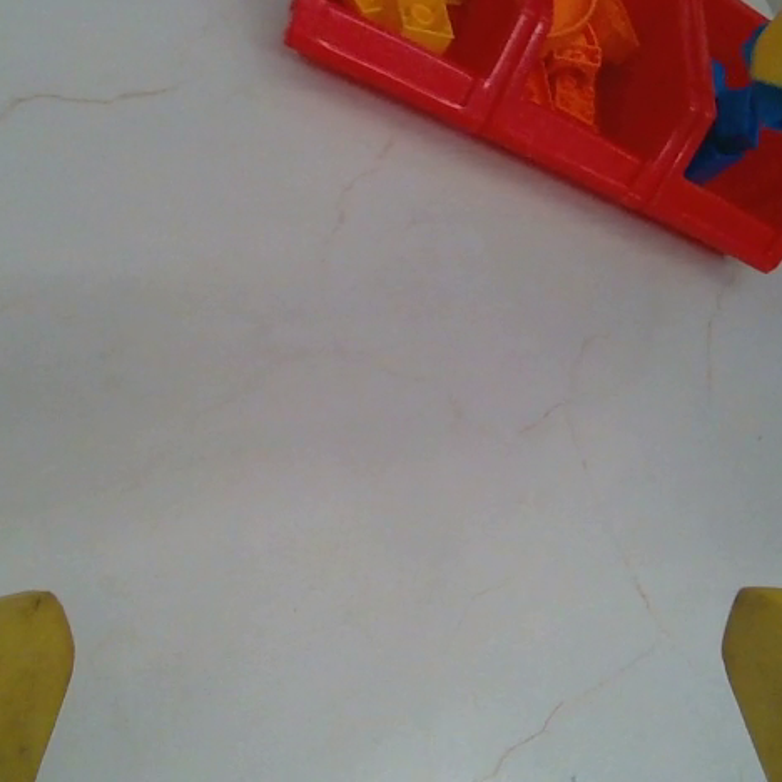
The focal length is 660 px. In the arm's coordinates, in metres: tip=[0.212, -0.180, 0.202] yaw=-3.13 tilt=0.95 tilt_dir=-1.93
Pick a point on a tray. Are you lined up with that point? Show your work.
Tray: pixel (416, 84)
Spot straight below the gripper: (177, 650)
Error right in the picture: about 0.089 m
Error up in the picture: about 0.289 m
Picture right, in the arm's axes = (cos(yaw), sin(yaw)) = (cos(-3.13), sin(-3.13)) = (-1.000, -0.012)
Picture up, in the arm's axes = (-sin(yaw), cos(yaw)) = (0.012, -1.000)
Move = error right * picture right + error up * picture up = 0.089 * (-1.000, -0.012) + 0.289 * (0.012, -1.000) = (-0.086, -0.290) m
Goal = tip + move = (0.212, -0.180) + (-0.086, -0.290) = (0.126, -0.470) m
Distance to move = sqrt((-0.086)^2 + (-0.290)^2) = 0.302 m
Lined up (within 0.02 m)? 0.302 >= 0.02, so no
